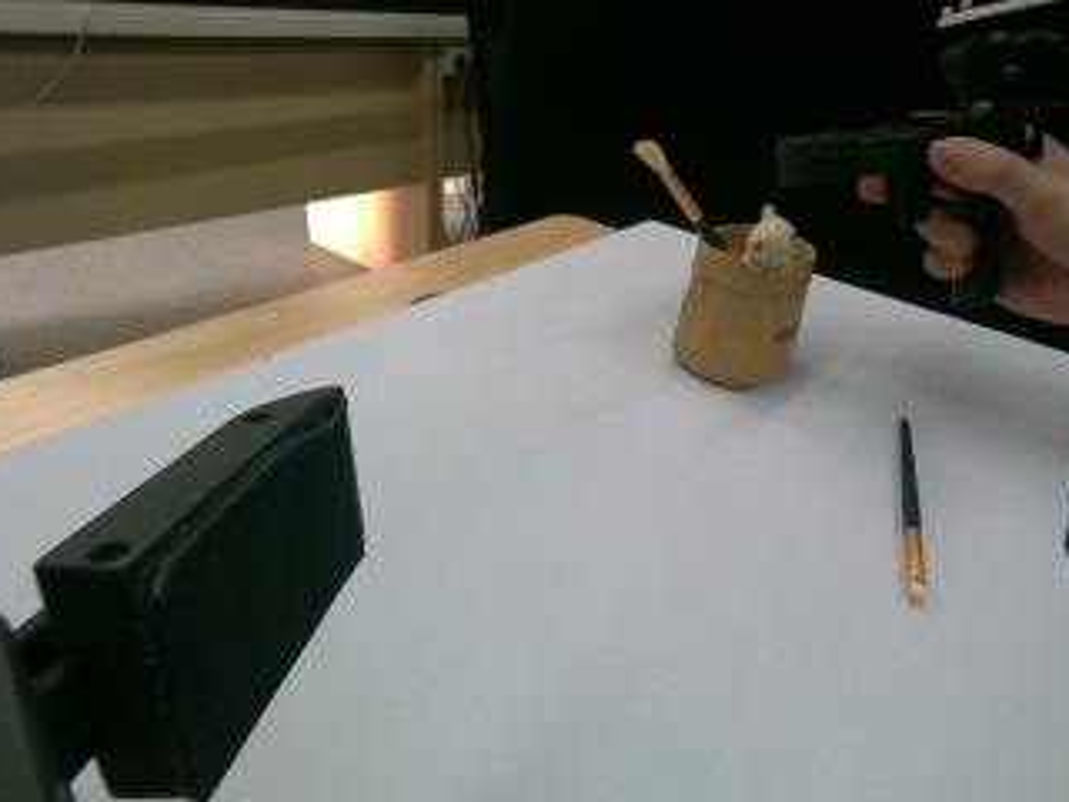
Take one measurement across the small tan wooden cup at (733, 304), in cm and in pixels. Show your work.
Real span: about 7.2 cm
Endpoints: (685, 291), (801, 322)
Span in the image = sqrt((801 - 685)^2 + (322 - 291)^2) = 120 px
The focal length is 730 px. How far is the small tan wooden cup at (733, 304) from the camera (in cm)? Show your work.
Depth = focal length * real span / span in the image = 730 * 7.2 / 120 = 43.8 cm
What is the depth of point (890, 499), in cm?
36.3
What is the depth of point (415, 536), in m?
0.300
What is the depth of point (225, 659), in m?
0.066
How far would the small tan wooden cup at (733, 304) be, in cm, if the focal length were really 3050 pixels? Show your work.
Depth = focal length * real span / span in the image = 3050 * 7.2 / 120 = 183.0 cm
